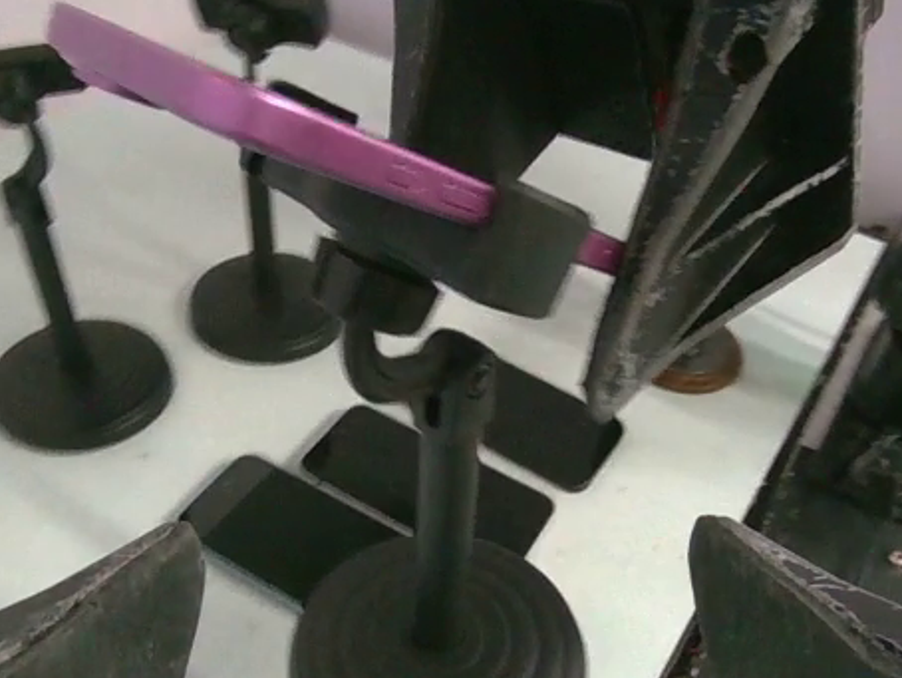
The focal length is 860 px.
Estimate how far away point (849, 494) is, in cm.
53.3
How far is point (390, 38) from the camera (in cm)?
100.1
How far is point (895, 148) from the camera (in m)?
0.78
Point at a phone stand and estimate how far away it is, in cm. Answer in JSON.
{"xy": [78, 384], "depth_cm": 53.6}
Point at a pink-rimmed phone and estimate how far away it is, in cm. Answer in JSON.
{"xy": [237, 116], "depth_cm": 11.8}
